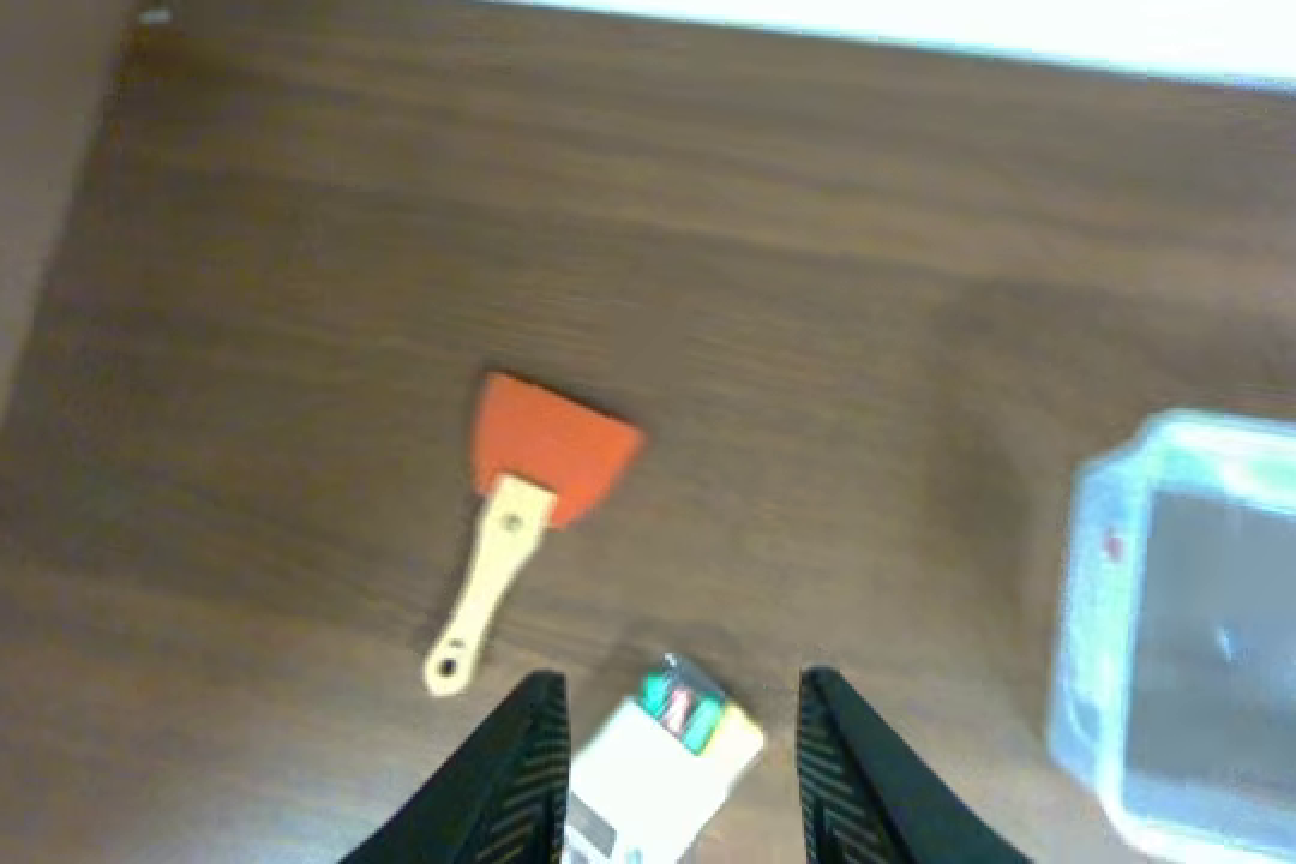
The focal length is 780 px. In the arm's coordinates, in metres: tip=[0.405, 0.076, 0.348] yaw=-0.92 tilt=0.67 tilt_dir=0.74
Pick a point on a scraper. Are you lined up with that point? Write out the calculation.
Scraper: pixel (529, 519)
Where the gripper would land if it went straight down: (731, 623)
Offset right in the image ≈ -0.116 m
Offset up in the image ≈ 0.058 m
Image right, in the arm's axes = (cos(yaw), sin(yaw)) = (cos(-0.92), sin(-0.92)) = (0.606, -0.796)
Image up, in the arm's axes = (-sin(yaw), cos(yaw)) = (0.796, 0.606)
Move = offset right × image right + offset up × image up = -0.116 × (0.606, -0.796) + 0.058 × (0.796, 0.606) = (-0.024, 0.127) m
Goal = tip + move = (0.405, 0.076) + (-0.024, 0.127) = (0.381, 0.203) m
Length of the move = √((-0.024)² + 0.127²) = 0.129 m
Lined up (within 0.02 m)? 0.129 ≥ 0.02, so no
